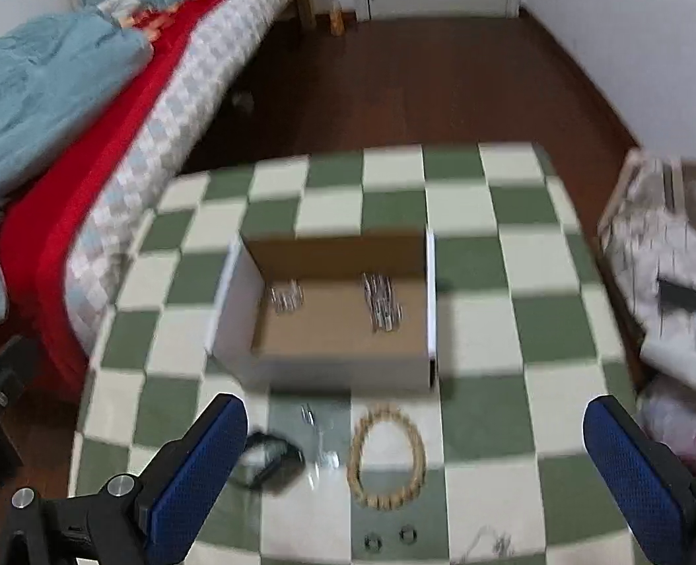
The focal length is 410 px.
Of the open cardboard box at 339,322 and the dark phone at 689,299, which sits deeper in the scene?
the dark phone
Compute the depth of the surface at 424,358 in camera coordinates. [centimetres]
roughly 27.6 centimetres
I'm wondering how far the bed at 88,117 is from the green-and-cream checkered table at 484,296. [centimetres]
roughly 79.1 centimetres
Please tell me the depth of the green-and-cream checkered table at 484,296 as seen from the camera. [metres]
roughly 0.370 metres
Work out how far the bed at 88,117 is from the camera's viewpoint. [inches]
roughly 25.4 inches
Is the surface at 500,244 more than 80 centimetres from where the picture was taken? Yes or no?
no
